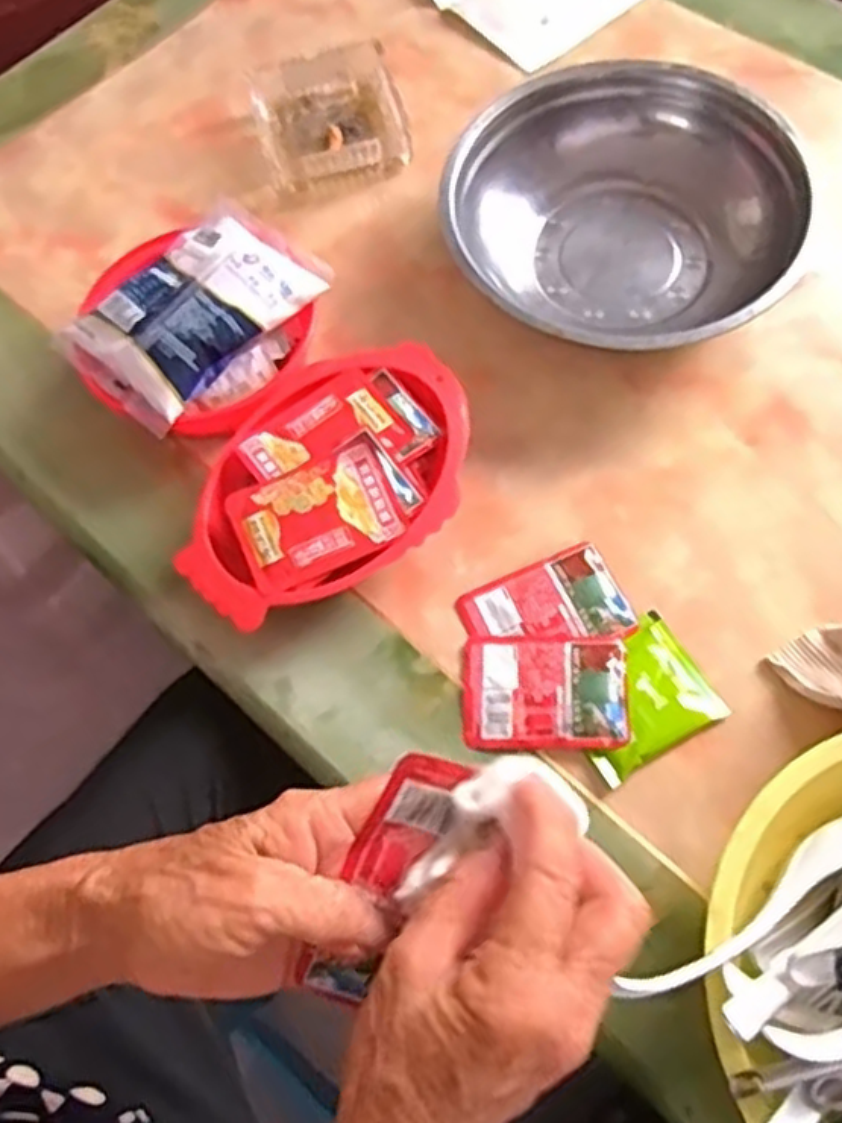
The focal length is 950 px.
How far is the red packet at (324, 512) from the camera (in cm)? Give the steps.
Opposite edges: (242, 551), (409, 471)
Real size: about 11.7 cm
Apparent size = sqrt((409 - 242)^2 + (551 - 471)^2) = 185 px
Distance = focal length * real size / apparent size = 950 * 11.7 / 185 = 60.1 cm
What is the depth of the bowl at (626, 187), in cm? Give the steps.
Opposite edges: (438, 205), (813, 205)
Real size: about 27.4 cm
Apparent size = 813 - 438 = 375 px
Distance = focal length * real size / apparent size = 950 * 27.4 / 375 = 69.4 cm
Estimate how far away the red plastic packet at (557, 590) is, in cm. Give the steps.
Opposite edges: (465, 633), (610, 571)
Real size: about 10.0 cm
Apparent size = sqrt((610 - 465)^2 + (633 - 571)^2) = 158 px
Distance = focal length * real size / apparent size = 950 * 10.0 / 158 = 60.1 cm
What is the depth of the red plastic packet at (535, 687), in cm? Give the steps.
Opposite edges: (462, 694), (626, 694)
Real size: about 10.0 cm
Apparent size = 626 - 462 = 164 px
Distance = focal length * real size / apparent size = 950 * 10.0 / 164 = 57.9 cm
